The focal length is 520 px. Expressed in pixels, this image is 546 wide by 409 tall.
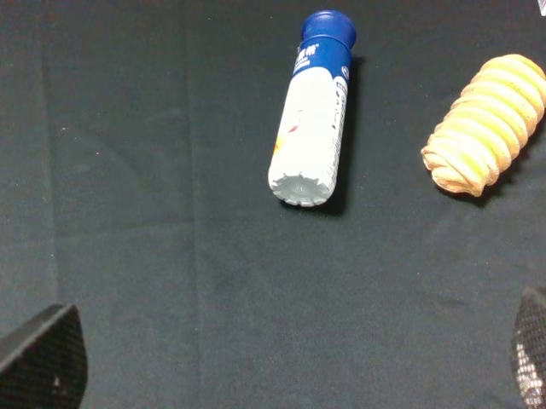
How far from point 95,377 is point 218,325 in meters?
0.085

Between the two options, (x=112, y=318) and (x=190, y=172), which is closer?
(x=112, y=318)

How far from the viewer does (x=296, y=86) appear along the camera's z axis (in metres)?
0.417

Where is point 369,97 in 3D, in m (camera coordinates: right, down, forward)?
(0.088, -0.094, 0.469)

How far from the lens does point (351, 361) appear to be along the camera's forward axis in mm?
345

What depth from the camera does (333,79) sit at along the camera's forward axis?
1.364ft

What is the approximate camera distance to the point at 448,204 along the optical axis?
1.345ft

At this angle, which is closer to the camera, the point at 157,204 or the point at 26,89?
the point at 157,204

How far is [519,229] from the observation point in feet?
1.308

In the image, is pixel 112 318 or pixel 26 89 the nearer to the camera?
pixel 112 318

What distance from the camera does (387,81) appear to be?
0.480 metres

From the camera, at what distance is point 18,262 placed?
379 millimetres

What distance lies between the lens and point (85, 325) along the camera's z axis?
1.165 ft

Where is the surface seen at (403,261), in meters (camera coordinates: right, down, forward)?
(0.096, 0.044, 0.383)

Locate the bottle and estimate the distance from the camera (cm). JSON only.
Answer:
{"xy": [311, 115], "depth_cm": 39.3}

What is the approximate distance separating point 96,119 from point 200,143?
0.095m

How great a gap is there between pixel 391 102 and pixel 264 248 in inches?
7.26

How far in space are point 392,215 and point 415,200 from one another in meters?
0.023
